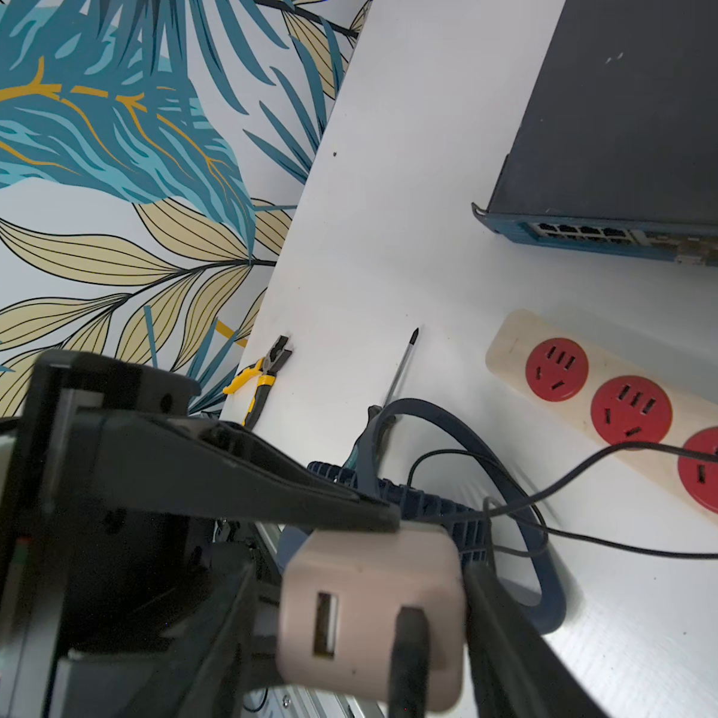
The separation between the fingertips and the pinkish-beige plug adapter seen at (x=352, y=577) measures 1 centimetre.
